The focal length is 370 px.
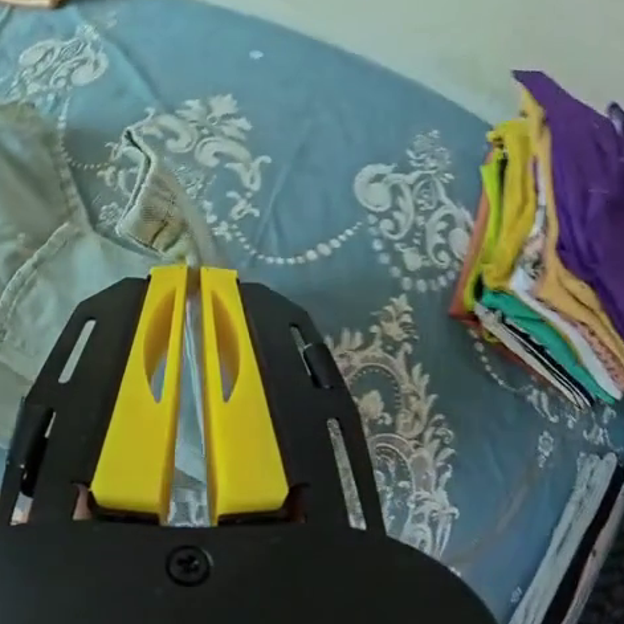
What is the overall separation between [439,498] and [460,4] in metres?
0.780

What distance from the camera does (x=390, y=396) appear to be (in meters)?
0.481

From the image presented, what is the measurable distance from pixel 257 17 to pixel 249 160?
41.7cm

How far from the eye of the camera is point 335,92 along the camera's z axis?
2.036ft

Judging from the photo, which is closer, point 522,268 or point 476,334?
point 522,268

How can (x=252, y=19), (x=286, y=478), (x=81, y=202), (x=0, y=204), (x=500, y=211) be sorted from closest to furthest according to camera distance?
1. (x=286, y=478)
2. (x=0, y=204)
3. (x=81, y=202)
4. (x=500, y=211)
5. (x=252, y=19)

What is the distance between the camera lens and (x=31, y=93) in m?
0.464

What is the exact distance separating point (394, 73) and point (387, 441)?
684 millimetres

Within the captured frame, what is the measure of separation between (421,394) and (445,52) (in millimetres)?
621

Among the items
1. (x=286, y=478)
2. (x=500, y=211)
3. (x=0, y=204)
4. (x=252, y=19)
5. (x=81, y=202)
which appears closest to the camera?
(x=286, y=478)

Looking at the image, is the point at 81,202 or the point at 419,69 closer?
the point at 81,202

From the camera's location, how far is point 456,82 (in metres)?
0.668

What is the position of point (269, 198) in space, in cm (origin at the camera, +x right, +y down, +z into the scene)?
(-5.7, -16.4, 52.2)

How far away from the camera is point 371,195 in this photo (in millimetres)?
569

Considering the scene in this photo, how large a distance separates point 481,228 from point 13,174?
0.702m

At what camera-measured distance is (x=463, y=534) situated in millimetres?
457

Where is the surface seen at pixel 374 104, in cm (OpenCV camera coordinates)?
(13.6, -37.5, 63.7)

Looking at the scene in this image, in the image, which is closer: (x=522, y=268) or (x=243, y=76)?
(x=522, y=268)

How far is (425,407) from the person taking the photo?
492 mm

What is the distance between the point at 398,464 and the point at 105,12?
3.317 ft

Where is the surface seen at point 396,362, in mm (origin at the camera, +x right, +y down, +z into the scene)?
(113, 65, 495)

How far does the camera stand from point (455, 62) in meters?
0.633

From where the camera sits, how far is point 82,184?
44.6 centimetres
